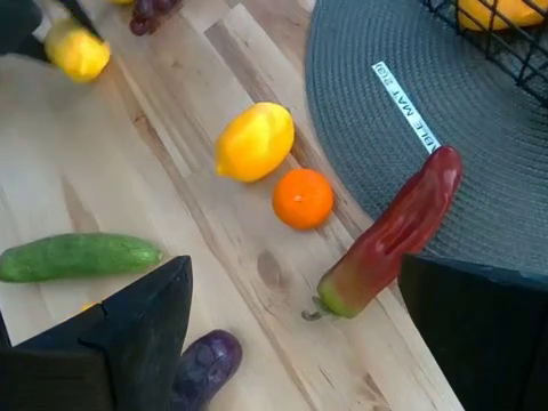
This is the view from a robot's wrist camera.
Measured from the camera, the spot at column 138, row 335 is 2.7in away.
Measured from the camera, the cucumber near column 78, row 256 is 11.6in away.
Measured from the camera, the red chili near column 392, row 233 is 9.4in away.
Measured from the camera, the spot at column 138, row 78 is 14.0in away.
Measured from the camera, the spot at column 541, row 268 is 9.4in away.
